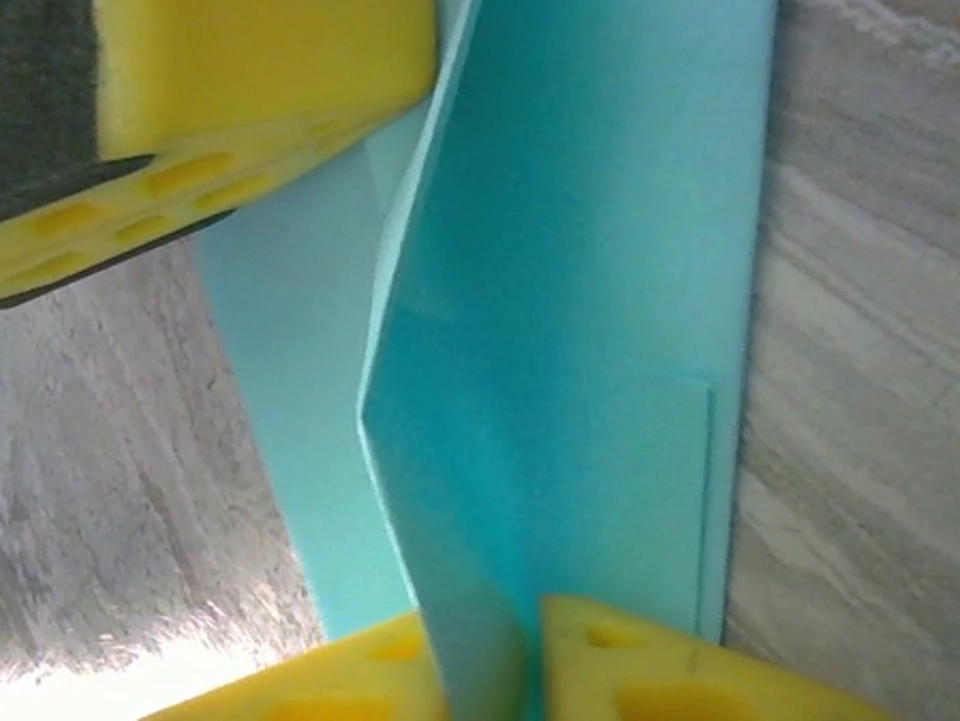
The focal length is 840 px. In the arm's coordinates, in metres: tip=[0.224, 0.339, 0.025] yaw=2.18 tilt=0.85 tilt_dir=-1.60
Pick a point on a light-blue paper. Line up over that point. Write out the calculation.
Light-blue paper: pixel (507, 281)
Going straight down, the gripper lands at: (504, 640)
Offset right in the image ≈ -0.001 m
Offset up in the image ≈ 0.041 m
Image right, in the arm's axes = (cos(yaw), sin(yaw)) = (cos(2.18), sin(2.18)) = (-0.572, 0.820)
Image up, in the arm's axes = (-sin(yaw), cos(yaw)) = (-0.820, -0.572)
Move = offset right · image right + offset up · image up = -0.001 · (-0.572, 0.820) + 0.041 · (-0.820, -0.572) = (-0.033, -0.024) m
Target = tip + move = (0.224, 0.339) + (-0.033, -0.024) = (0.191, 0.315) m
Distance to move = √((-0.033)² + (-0.024)²) = 0.041 m
Lined up already (within 0.02 m)? 0.041 ≥ 0.02, so no
